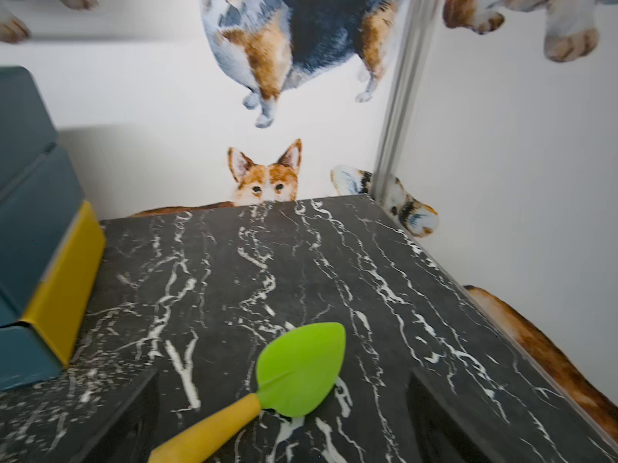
Question: Tell me the distance from the camera to point (496, 330).
Answer: 12.7 inches.

Question: Between the green trowel seen at (302, 369) and point (161, 204), how far is it?
Answer: 16.0 inches.

Question: what's the real distance point (222, 17) to point (245, 144)
Answer: 6.9 inches.

Question: For this image, determine the depth of the green trowel seen at (302, 369).
Answer: 10.0 inches.

Question: Camera-to-point (222, 17) range?
Answer: 14.9 inches.

Question: Say how far point (157, 177) is from point (516, 164).
Answer: 21.9 inches.

Question: So how far away from us is point (337, 256) in this picture?
Answer: 15.8 inches.

Question: Report the depth value at point (245, 144).
Answer: 18.8 inches.

